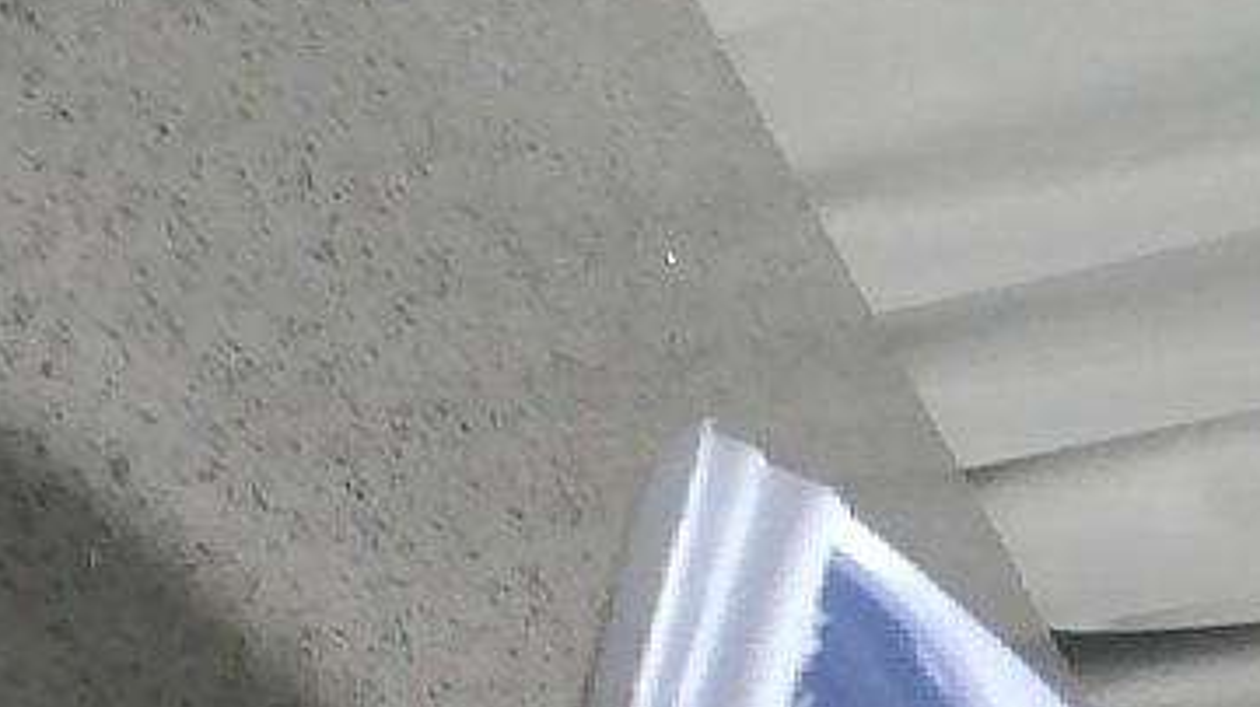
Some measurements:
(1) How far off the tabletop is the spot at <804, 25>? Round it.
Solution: It's 3 centimetres up.
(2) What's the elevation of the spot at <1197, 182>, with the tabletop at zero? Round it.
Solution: Its height is 14 centimetres.
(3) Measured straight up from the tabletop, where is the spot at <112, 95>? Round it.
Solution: It's 0 centimetres up.
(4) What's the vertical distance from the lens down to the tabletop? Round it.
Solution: The camera is at 21 centimetres.
